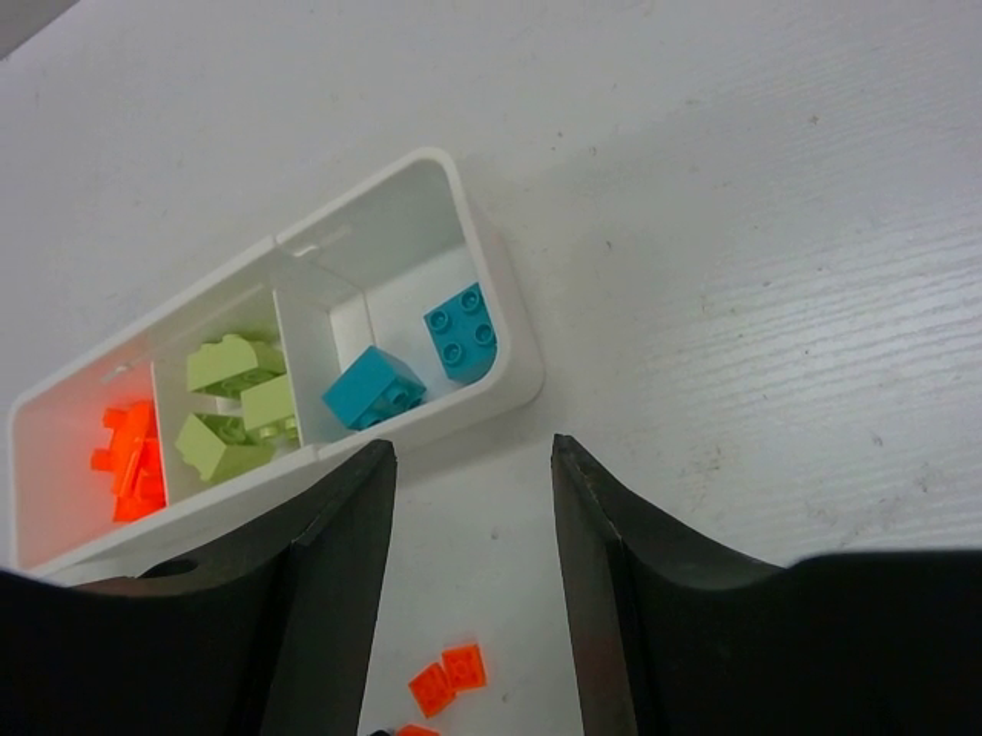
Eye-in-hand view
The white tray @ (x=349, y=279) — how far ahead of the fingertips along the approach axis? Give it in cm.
13.8

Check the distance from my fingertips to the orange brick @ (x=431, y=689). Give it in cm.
15.4

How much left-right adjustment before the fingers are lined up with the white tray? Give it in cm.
left 6.3

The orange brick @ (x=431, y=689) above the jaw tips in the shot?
no

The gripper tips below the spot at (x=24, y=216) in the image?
yes

